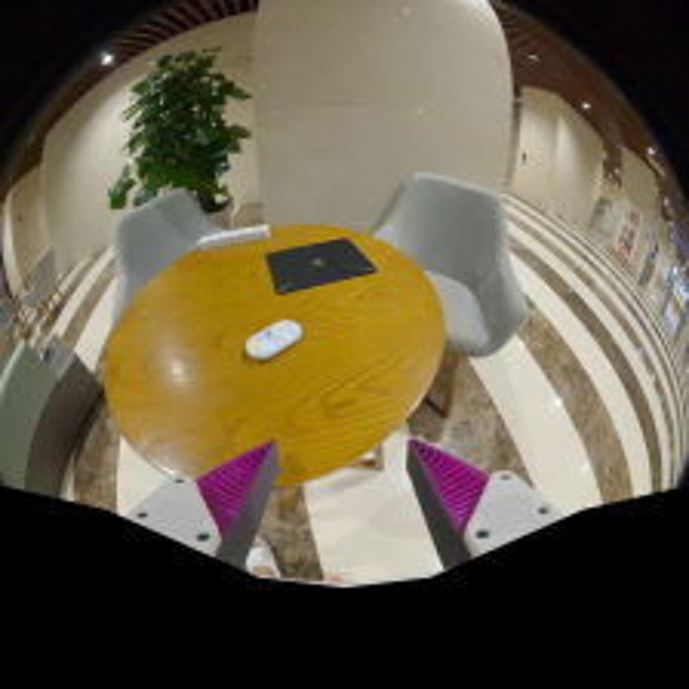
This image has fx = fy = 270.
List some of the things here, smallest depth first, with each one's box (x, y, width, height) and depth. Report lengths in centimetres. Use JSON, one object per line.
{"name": "black mouse pad", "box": [265, 240, 110, 55], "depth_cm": 66.9}
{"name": "white rectangular box", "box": [197, 225, 74, 24], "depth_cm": 75.4}
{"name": "gray chair", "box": [114, 191, 104, 132], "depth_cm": 107.6}
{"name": "gray chair", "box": [375, 172, 154, 243], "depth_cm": 111.4}

